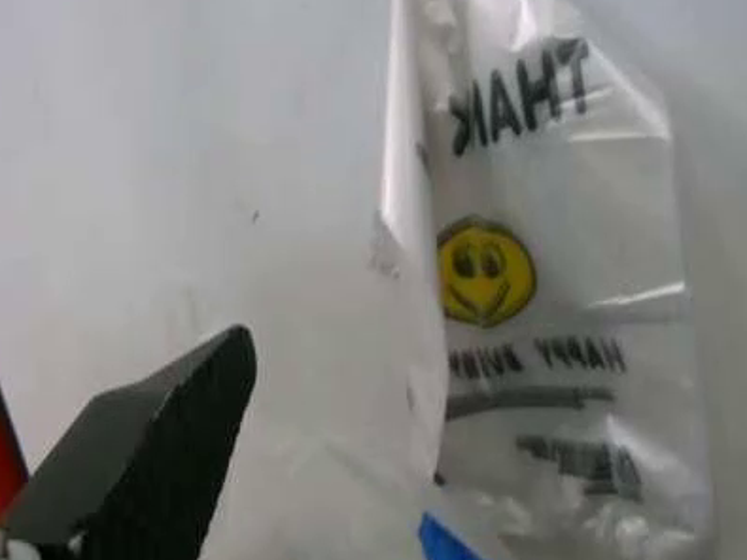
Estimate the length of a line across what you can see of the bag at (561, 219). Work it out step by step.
Real size ≈ 16.7 cm
Edge pixels: (401, 238), (675, 206)
Size in the image = √((675 - 401)² + (238 - 206)²) = 276 px
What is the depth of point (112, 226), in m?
0.671
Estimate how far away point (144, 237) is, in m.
0.650
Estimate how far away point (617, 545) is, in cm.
44.4
